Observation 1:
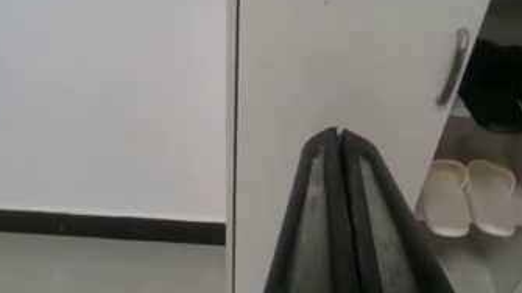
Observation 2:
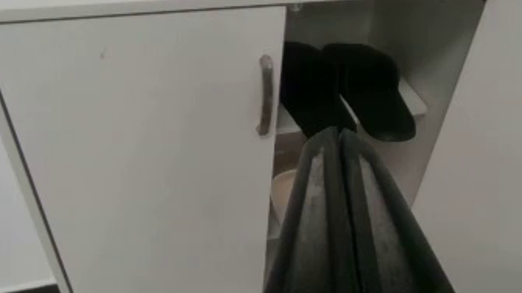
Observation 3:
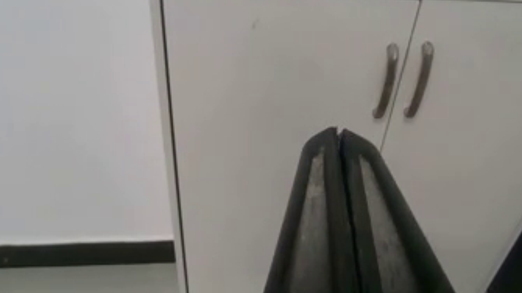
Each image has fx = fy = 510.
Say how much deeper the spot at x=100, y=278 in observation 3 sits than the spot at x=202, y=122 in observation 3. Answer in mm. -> 549
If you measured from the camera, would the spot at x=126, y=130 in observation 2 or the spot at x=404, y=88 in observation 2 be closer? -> spot at x=126, y=130 in observation 2
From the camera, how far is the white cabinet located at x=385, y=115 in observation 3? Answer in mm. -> 572
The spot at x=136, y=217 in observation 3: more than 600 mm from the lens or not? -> yes
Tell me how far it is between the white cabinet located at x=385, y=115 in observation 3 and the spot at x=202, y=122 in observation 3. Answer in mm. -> 204
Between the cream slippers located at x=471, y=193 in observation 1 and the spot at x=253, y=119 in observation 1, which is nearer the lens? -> spot at x=253, y=119 in observation 1
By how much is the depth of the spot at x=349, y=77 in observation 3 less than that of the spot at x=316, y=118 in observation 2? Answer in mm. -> 110
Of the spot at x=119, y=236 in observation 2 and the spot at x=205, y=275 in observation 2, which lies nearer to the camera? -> spot at x=119, y=236 in observation 2
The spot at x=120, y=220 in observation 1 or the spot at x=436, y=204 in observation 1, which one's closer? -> spot at x=436, y=204 in observation 1
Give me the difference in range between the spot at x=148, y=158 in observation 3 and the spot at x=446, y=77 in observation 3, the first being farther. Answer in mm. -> 408
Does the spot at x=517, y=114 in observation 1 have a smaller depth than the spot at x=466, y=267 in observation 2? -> yes
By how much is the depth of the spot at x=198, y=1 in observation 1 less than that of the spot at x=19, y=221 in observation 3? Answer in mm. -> 241
